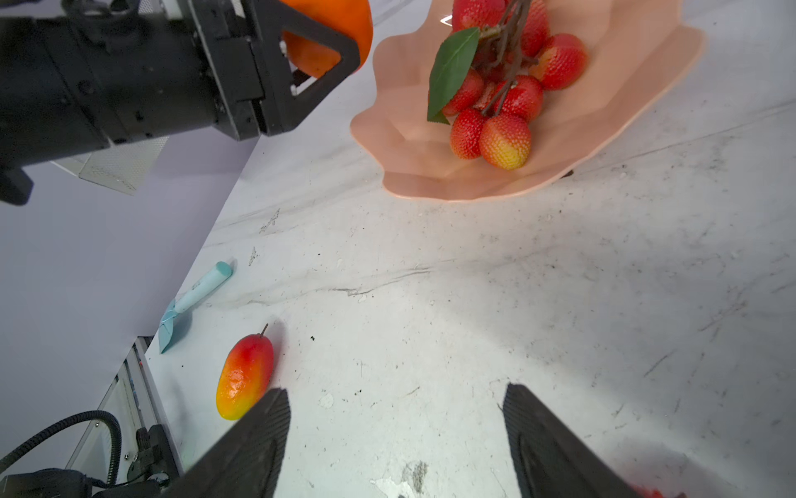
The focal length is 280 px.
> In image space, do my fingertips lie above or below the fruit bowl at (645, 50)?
Below.
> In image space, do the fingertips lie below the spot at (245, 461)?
No.
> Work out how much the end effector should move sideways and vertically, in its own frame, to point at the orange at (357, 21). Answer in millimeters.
21 mm left, 126 mm up.
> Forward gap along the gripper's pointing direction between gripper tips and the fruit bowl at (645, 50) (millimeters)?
145 mm.
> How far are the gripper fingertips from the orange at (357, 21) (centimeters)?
21.2 cm.
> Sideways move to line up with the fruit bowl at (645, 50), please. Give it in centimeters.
16.2 cm right.
